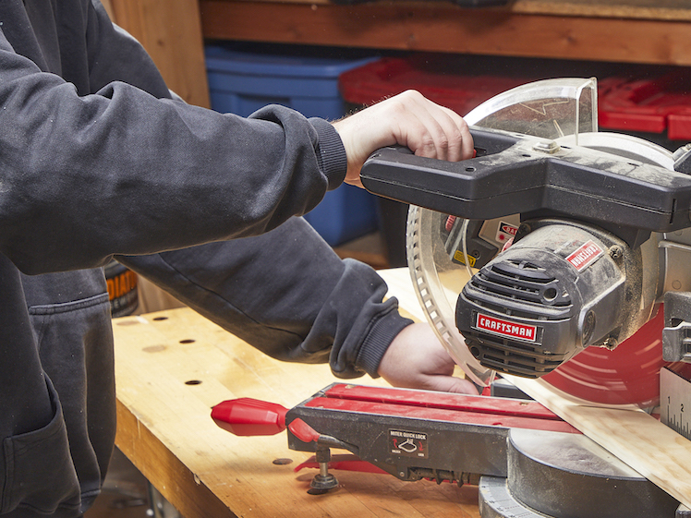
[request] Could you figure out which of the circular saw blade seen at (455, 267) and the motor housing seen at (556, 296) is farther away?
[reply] the circular saw blade
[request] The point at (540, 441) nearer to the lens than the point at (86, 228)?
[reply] no
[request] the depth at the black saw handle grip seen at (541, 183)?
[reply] 4.4 ft
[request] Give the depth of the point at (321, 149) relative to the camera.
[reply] 4.4 ft
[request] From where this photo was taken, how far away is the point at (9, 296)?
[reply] 4.6 ft
